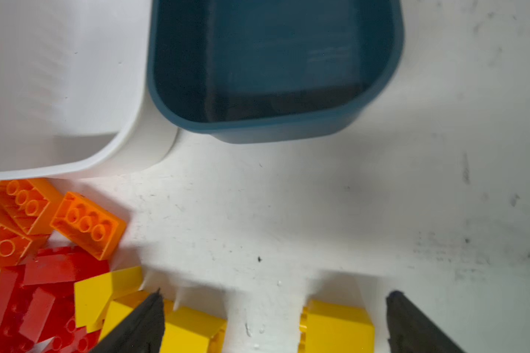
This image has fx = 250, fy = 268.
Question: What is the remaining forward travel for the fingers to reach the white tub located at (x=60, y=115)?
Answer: The white tub: 19.0 centimetres.

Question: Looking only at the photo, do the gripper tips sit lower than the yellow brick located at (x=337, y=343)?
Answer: No.

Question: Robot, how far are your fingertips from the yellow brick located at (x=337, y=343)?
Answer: Distance is 8.0 centimetres.

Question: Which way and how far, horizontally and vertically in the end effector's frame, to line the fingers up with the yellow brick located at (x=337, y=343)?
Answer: It's 3.7 centimetres right and 6.7 centimetres down in the gripper's frame.

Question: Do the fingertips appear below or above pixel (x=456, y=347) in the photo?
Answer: In the photo, the fingertips are above pixel (x=456, y=347).

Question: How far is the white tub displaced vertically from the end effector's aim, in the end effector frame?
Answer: Just 1.2 centimetres up.

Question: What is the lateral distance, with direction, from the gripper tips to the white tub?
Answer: Roughly 21.9 centimetres left.

